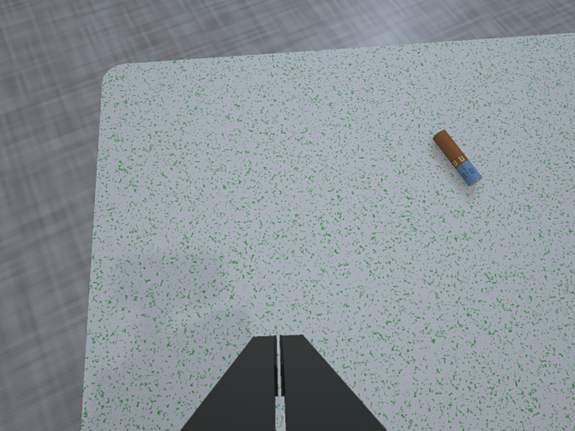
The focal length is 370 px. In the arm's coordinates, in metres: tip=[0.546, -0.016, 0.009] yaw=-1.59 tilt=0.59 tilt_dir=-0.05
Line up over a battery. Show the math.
Battery: pixel (457, 158)
Where the gripper would land: (274, 357)
Offset right in the image ≈ 0.131 m
Offset up in the image ≈ 0.127 m
Image right, in the arm's axes = (cos(yaw), sin(yaw)) = (cos(-1.59), sin(-1.59)) = (-0.019, -1.000)
Image up, in the arm's axes = (-sin(yaw), cos(yaw)) = (1.000, -0.019)
Move = offset right * image right + offset up * image up = 0.131 * (-0.019, -1.000) + 0.127 * (1.000, -0.019) = (0.125, -0.133) m
Target = tip + move = (0.546, -0.016) + (0.125, -0.133) = (0.671, -0.149) m
Distance to move = sqrt(0.125^2 + (-0.133)^2) = 0.183 m
Lined up already (within 0.02 m)? 0.183 >= 0.02, so no
